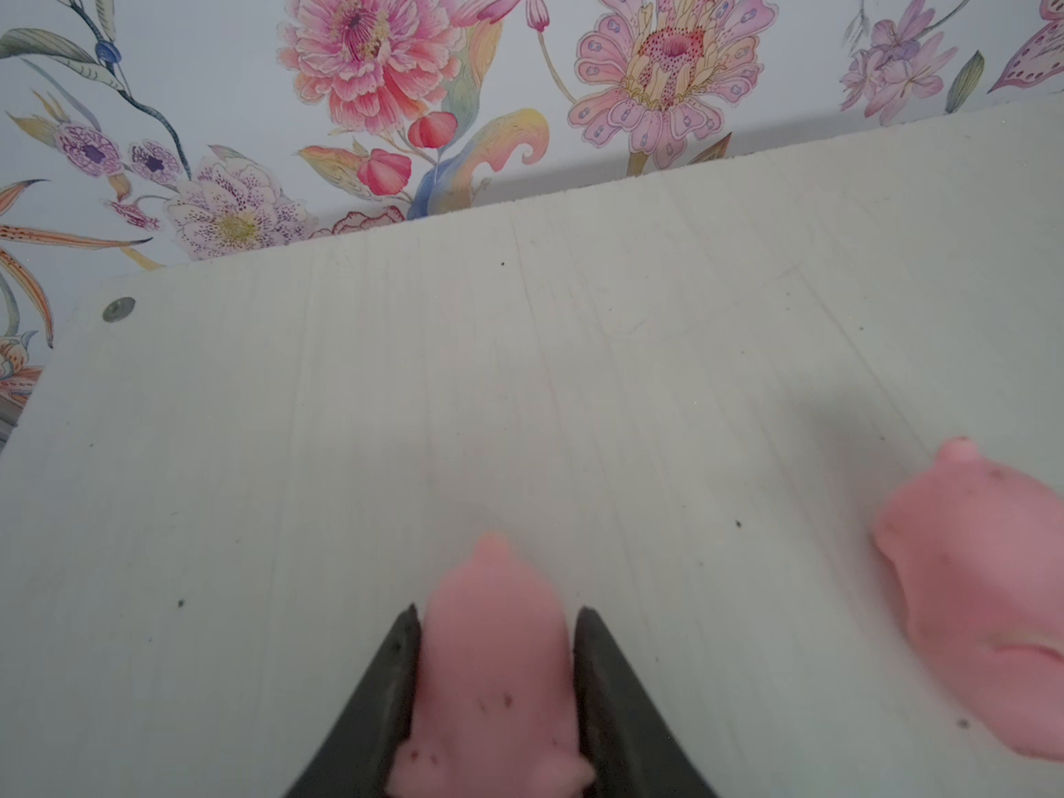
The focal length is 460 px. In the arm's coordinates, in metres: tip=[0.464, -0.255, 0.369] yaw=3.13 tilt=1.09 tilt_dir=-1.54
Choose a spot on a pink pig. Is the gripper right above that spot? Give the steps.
Pink pig: at (1031, 627)
Going straight down, the gripper lands at: (500, 648)
Error right in the image: about 0.088 m
Error up in the image: about -0.002 m
Image right, in the arm's axes = (cos(yaw), sin(yaw)) = (cos(3.13), sin(3.13)) = (-1.000, 0.012)
Image up, in the arm's axes = (-sin(yaw), cos(yaw)) = (-0.012, -1.000)
Move = error right * image right + error up * image up = 0.088 * (-1.000, 0.012) + (-0.002) * (-0.012, -1.000) = (-0.088, 0.003) m
Goal = tip + move = (0.464, -0.255) + (-0.088, 0.003) = (0.376, -0.252) m
Distance to move = sqrt((-0.088)^2 + 0.003^2) = 0.088 m
Lined up (within 0.02 m)? 0.088 >= 0.02, so no
